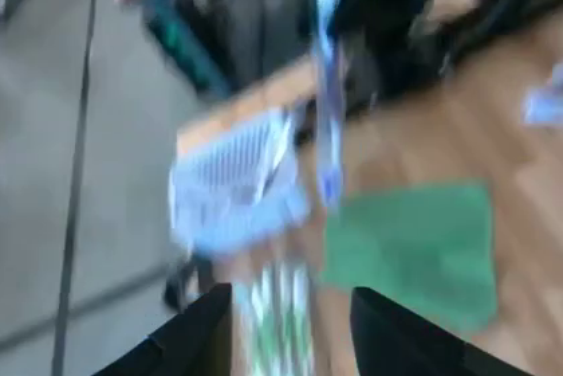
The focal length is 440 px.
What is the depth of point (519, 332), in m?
0.425
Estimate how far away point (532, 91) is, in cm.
53.4
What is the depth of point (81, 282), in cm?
215.1
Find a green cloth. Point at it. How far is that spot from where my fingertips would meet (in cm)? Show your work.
Where the fingertips would meet: at (294, 313), depth: about 11.0 cm
Green cloth: at (408, 235), depth: about 51.5 cm
Ahead = object depth - fingertip depth = 51.5 - 11.0 = 40.5 cm
Right of the fingertips: about 17.3 cm
Down from the fingertips: about -2.1 cm
Straight-line distance = sqrt(ahead^2 + right^2 + down^2) = sqrt(40.5^2 + 17.3^2 + (-2.1)^2) = 44.1 cm
